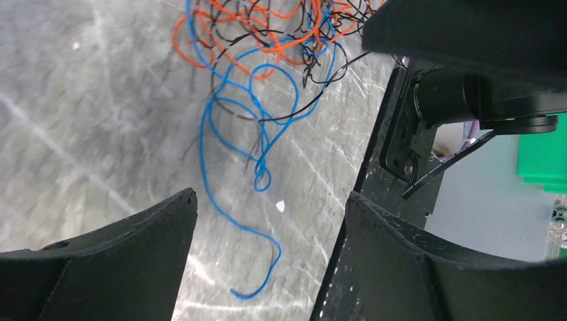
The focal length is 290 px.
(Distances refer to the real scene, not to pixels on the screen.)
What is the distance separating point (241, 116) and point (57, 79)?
0.12 metres

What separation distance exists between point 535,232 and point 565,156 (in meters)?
0.17

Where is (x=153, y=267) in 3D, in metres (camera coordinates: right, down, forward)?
(-0.044, 0.036, 0.098)

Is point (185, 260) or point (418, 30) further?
point (185, 260)

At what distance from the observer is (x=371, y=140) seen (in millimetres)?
313

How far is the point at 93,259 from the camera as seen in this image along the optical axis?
2.64 inches

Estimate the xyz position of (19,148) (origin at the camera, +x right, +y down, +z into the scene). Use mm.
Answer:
(-150, -8, 162)

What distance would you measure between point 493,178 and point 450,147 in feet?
0.42

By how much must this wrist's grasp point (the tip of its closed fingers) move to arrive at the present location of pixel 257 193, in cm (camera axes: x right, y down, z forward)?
(-1.5, 0.8, 8.9)

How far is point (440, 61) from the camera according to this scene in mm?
106

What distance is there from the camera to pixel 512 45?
9.1 centimetres

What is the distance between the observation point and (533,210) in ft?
1.68

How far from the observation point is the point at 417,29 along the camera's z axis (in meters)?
0.11

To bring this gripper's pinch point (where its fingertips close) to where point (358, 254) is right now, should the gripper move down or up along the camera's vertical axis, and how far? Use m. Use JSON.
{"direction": "down", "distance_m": 0.021}

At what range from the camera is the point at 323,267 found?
273 millimetres

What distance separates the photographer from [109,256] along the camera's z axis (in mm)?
73

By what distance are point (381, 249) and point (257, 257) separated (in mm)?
162

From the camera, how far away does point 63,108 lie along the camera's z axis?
17.3cm

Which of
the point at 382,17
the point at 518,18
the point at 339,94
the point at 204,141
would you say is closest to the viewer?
the point at 518,18

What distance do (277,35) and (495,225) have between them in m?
0.44

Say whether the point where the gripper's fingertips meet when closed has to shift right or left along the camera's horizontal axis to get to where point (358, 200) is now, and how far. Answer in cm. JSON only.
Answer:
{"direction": "right", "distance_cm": 3.9}

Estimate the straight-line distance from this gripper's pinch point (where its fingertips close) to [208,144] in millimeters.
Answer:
91

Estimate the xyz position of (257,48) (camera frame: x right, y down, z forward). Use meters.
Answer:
(-0.021, -0.094, 0.238)

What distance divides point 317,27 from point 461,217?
31.4 cm

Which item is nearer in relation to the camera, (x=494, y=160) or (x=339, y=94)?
(x=339, y=94)

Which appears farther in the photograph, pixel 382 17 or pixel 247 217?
pixel 247 217

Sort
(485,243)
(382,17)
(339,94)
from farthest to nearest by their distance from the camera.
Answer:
(485,243) > (339,94) > (382,17)
